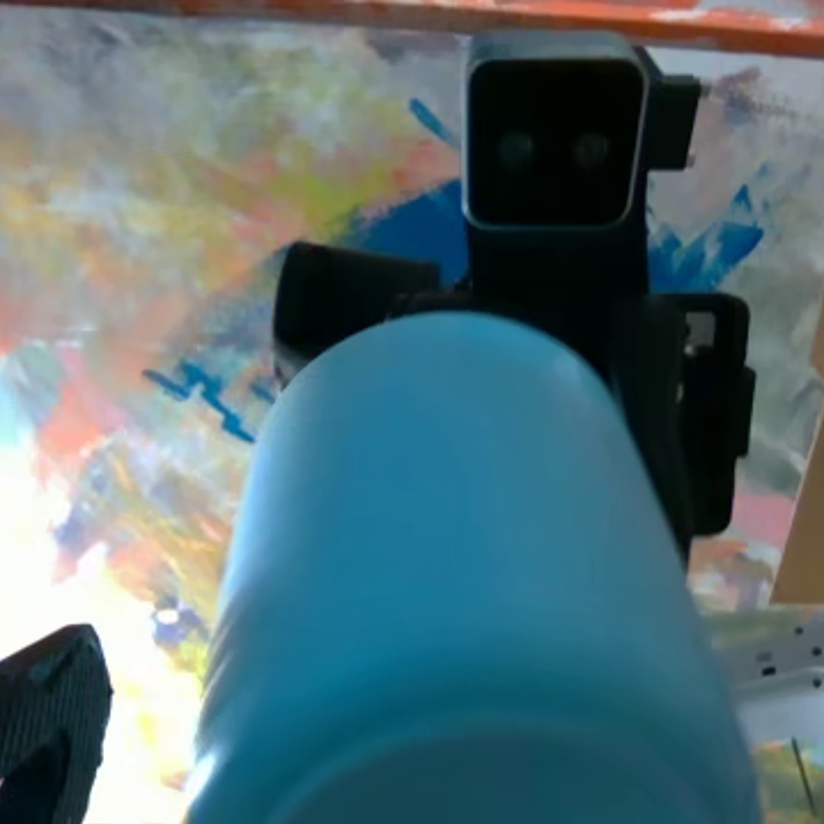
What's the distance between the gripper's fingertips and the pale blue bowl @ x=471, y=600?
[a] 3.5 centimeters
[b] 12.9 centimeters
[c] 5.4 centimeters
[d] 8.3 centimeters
[a] 3.5 centimeters
